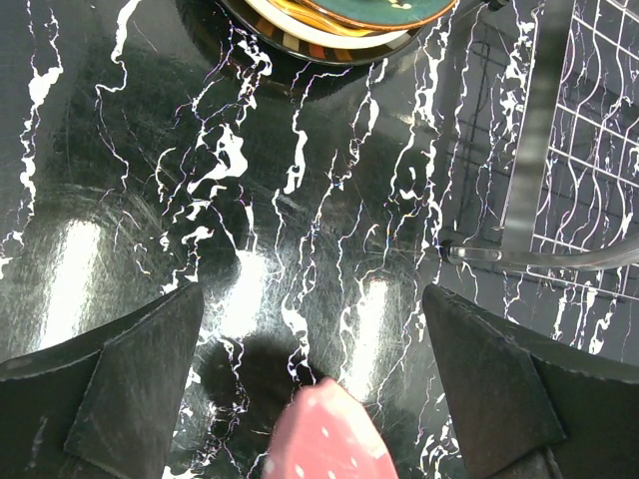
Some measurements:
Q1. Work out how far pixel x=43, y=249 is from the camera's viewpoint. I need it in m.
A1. about 0.253 m

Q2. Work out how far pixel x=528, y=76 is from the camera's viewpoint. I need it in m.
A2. about 0.406 m

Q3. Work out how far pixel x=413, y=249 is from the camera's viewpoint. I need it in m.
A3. about 0.361 m

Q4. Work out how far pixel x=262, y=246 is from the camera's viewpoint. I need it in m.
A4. about 0.307 m

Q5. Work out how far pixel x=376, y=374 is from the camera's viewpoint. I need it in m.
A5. about 0.353 m

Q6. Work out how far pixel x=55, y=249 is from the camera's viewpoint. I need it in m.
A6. about 0.255 m

